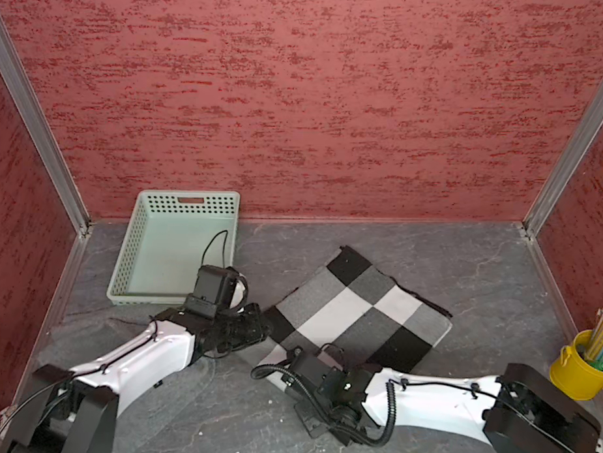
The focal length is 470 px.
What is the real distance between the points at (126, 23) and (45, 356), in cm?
66.3
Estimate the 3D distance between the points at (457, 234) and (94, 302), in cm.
90.9
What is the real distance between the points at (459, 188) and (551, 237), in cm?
27.5
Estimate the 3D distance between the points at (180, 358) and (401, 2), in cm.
71.6
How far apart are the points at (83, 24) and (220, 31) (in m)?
0.254
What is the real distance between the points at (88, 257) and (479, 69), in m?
0.977
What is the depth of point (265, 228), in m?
1.229
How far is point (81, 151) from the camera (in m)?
1.101
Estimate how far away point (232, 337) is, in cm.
78.7
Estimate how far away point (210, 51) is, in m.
0.908
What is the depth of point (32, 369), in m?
1.022
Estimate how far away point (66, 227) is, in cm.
121.5
